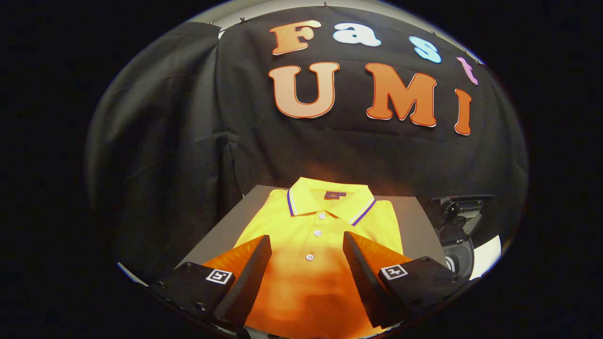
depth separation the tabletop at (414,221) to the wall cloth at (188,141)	0.306 meters
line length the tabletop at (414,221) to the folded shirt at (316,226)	0.201 meters
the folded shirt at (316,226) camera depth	0.233 meters
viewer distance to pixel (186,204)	0.600 meters
